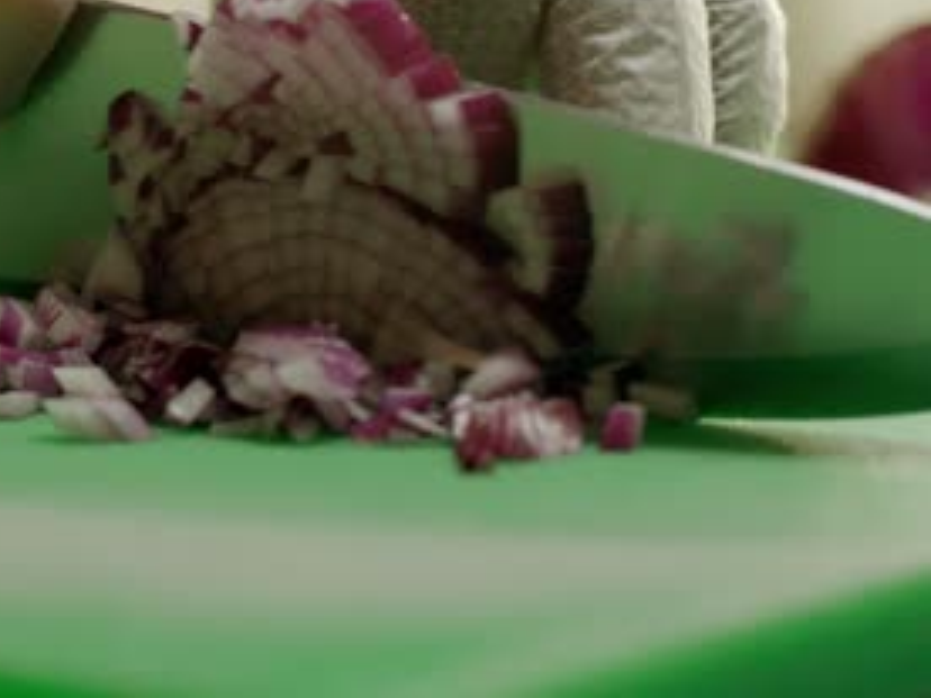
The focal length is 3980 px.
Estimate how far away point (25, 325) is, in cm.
57.3
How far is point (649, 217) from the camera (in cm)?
53.9
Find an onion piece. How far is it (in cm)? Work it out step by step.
Pixel: (517, 429)
Opposite edges: (457, 436), (581, 423)
Size in pixels = sqrt((581 - 457)**2 + (436 - 423)**2) = 125 px
Real size ~ 1.7 cm
Distance from the camera = focal length * real size / size in pixels = 3980 * 1.7 / 125 = 54.1 cm
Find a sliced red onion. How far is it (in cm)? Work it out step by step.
Pixel: (332, 177)
Opposite edges: (190, 72), (565, 342)
Size in pixels = sqrt((565 - 190)**2 + (342 - 72)**2) = 462 px
Real size ~ 6.4 cm
Distance from the camera = focal length * real size / size in pixels = 3980 * 6.4 / 462 = 55.1 cm
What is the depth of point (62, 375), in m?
0.557
